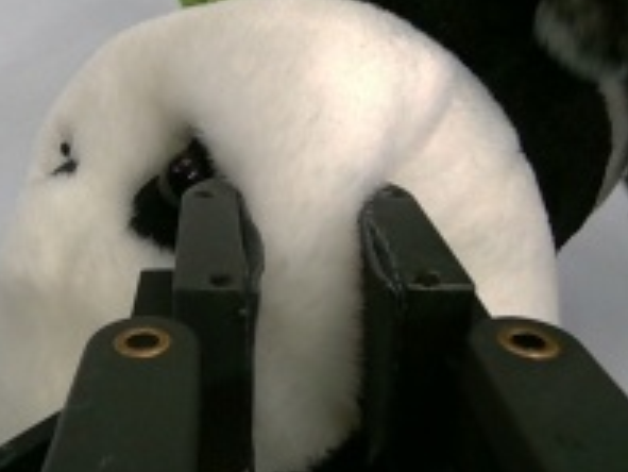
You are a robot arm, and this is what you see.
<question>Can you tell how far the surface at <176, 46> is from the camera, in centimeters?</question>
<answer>11.0</answer>
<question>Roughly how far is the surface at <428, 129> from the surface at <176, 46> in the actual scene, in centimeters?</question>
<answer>4.3</answer>
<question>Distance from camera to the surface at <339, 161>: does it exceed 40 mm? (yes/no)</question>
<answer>Yes</answer>
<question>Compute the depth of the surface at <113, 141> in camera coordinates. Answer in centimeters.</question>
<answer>11.2</answer>
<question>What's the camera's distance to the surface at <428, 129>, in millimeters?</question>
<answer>113</answer>
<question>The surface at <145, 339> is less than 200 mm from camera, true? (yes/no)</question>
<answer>Yes</answer>
